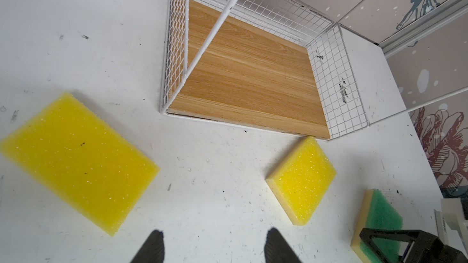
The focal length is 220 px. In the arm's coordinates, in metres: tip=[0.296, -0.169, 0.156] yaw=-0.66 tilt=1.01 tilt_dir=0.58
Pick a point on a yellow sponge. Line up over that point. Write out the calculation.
Yellow sponge: at (77, 160)
Where the gripper would land: (143, 235)
Offset right in the image ≈ -0.068 m
Offset up in the image ≈ 0.056 m
Image right, in the arm's axes = (cos(yaw), sin(yaw)) = (cos(-0.66), sin(-0.66)) = (0.790, -0.613)
Image up, in the arm's axes = (-sin(yaw), cos(yaw)) = (0.613, 0.790)
Move = offset right × image right + offset up × image up = -0.068 × (0.790, -0.613) + 0.056 × (0.613, 0.790) = (-0.019, 0.086) m
New position = tip + move = (0.296, -0.169) + (-0.019, 0.086) = (0.277, -0.083) m
Length of the move = √((-0.019)² + 0.086²) = 0.088 m
Already lined up (within 0.02 m)? 0.088 ≥ 0.02, so no
